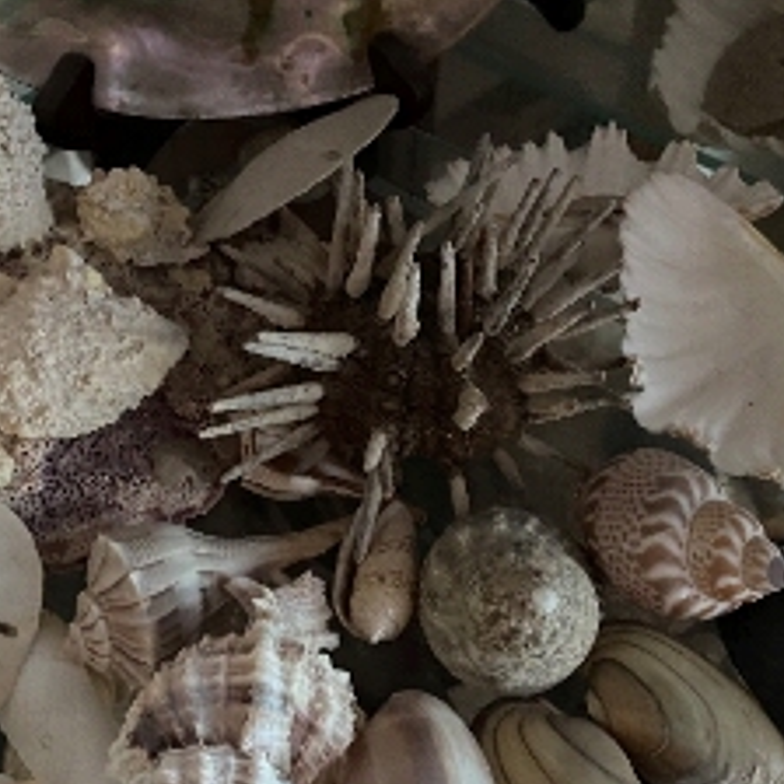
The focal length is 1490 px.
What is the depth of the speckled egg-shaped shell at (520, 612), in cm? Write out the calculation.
Edge pixels: (508, 507), (508, 695)
Actual span ≈ 5.4 cm
Apparent span = 695 - 507 = 188 px
Distance = focal length * actual span / apparent span = 1490 * 5.4 / 188 = 42.8 cm
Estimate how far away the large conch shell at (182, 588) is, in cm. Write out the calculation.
Edge pixels: (113, 688), (346, 519)
Actual span ≈ 8.5 cm
Apparent span = sqrt((346 - 113)^2 + (688 - 519)^2) = 288 px
Distance = focal length * actual span / apparent span = 1490 * 8.5 / 288 = 44.0 cm
